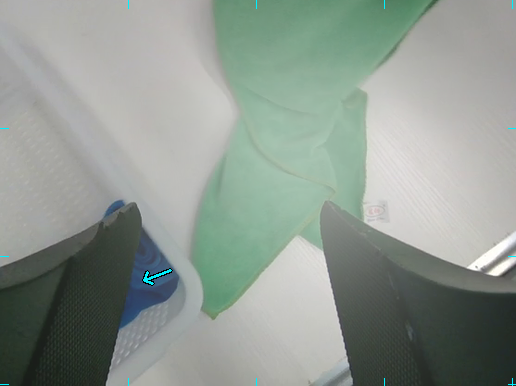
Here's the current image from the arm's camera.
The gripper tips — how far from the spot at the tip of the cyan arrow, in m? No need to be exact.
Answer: about 0.22 m
